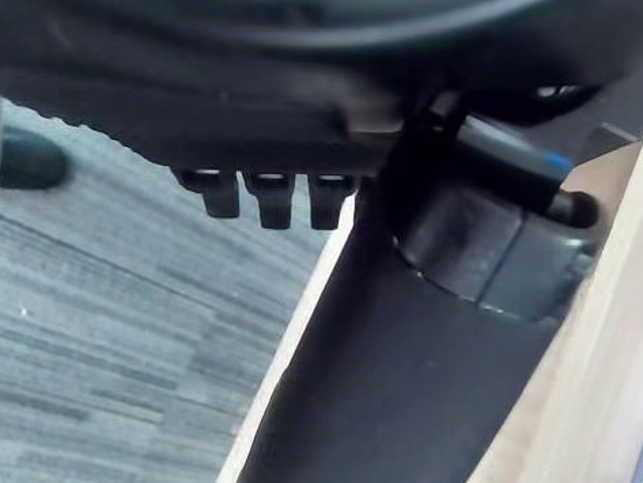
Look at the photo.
- What's the distance to the spot at (123, 82) from the camera position?
- Roughly 4.8 centimetres.
- How far is the spot at (551, 227) from where the picture was taken?
- Roughly 4.4 centimetres.
- Would you say the spot at (174, 272) sits under 33 centimetres away from the camera?
- No.
